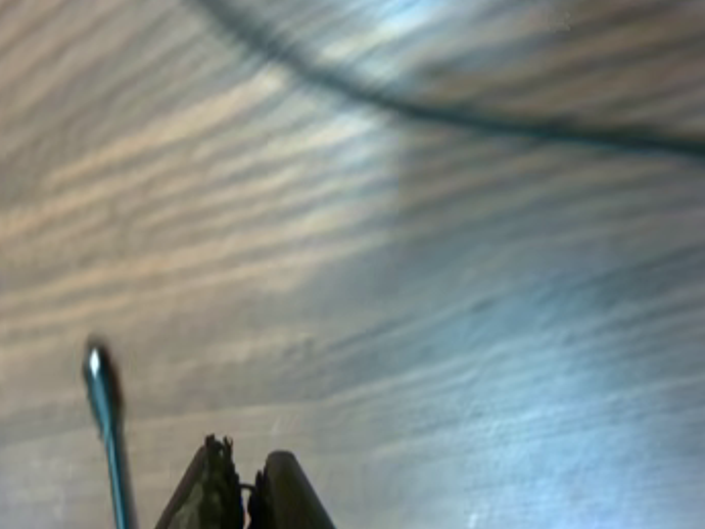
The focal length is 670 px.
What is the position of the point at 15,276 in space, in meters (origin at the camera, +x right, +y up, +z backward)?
(-0.111, -0.004, -0.206)

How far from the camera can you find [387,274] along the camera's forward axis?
0.576 ft

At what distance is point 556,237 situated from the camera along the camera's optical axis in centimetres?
16.2

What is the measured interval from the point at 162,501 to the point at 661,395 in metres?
0.164

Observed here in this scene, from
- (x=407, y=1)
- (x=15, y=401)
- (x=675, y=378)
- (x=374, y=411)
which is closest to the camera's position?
(x=407, y=1)

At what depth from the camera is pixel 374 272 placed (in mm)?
176

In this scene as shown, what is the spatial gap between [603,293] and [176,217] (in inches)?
4.37

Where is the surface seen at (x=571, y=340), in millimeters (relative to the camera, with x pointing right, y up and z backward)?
(53, -18, -172)

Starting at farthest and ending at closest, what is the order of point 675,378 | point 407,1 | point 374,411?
point 374,411 → point 675,378 → point 407,1

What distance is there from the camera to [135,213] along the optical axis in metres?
0.184

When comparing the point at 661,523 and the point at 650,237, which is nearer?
the point at 650,237

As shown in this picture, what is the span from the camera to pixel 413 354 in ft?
0.604

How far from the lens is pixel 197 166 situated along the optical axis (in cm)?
17.4

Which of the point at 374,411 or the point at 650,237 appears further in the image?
the point at 374,411

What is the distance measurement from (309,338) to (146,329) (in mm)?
53

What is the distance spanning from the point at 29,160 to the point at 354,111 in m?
0.100

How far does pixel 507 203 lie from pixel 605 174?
21 millimetres

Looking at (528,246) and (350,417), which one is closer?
(528,246)

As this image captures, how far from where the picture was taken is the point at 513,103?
15.1cm

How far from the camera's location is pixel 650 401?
0.574 ft

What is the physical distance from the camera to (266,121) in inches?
6.47

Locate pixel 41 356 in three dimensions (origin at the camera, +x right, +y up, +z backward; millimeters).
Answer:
(-107, -32, -218)

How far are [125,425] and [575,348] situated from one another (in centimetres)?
14.6
